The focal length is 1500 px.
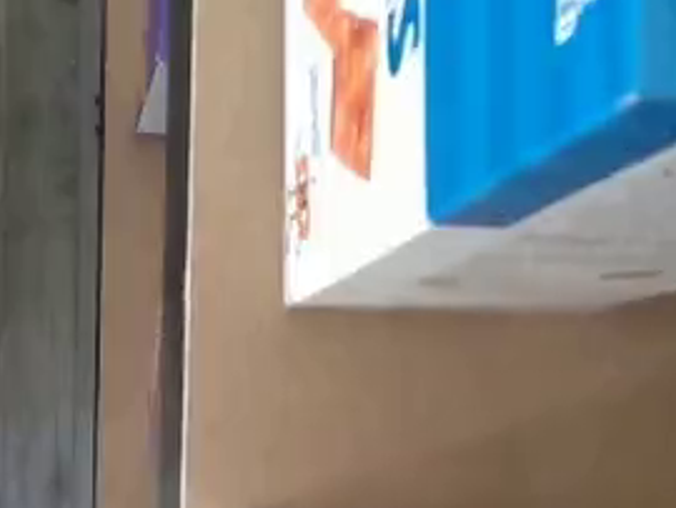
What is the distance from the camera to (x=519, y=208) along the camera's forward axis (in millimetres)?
196

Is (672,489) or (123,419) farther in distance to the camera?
(123,419)

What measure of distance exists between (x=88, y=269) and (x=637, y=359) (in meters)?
0.737

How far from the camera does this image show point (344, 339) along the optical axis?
339mm

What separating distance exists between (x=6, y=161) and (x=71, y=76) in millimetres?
75

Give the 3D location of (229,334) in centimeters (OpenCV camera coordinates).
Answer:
(-2.4, 1.8, 33.5)

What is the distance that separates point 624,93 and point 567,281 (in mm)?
143

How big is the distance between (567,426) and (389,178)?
13.1cm

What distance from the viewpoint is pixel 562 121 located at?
15.5 cm

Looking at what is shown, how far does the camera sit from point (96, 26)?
3.512 ft

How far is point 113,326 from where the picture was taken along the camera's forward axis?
3.206 ft

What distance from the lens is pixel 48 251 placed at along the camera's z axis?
1.043 m

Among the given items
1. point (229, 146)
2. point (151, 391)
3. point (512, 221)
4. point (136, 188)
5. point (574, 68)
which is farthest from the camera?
point (136, 188)

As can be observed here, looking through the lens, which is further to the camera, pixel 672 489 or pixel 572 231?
pixel 672 489

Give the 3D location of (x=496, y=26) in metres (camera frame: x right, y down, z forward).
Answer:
(0.019, -0.027, 0.180)

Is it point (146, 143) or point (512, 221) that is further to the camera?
point (146, 143)

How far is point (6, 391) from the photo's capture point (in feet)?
3.360

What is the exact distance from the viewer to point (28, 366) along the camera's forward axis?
102.9 cm

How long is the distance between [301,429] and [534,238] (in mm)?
126

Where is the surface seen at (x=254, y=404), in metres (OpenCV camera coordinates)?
(-0.019, 0.033, 0.334)

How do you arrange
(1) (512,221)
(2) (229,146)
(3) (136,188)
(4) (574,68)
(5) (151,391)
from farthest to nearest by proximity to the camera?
(3) (136,188)
(5) (151,391)
(2) (229,146)
(1) (512,221)
(4) (574,68)

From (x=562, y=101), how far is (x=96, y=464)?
0.844 m

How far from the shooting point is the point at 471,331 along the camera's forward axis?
0.344 metres
